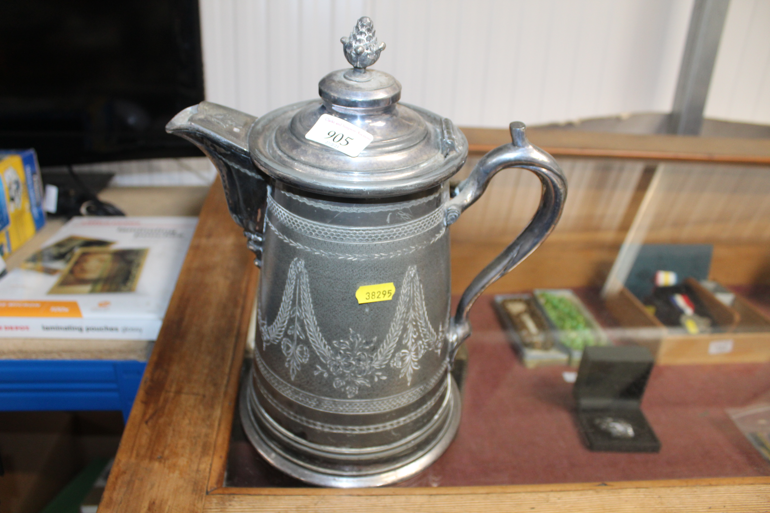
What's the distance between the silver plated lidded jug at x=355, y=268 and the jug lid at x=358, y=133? 8.3 cm
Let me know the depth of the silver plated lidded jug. 47.7 cm
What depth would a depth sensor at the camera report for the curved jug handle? 52.1 cm
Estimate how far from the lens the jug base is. 53.9 cm
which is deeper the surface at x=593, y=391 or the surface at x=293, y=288 the surface at x=593, y=391
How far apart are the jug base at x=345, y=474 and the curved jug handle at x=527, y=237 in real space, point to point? 20.8 cm
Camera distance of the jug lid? 47.3 cm
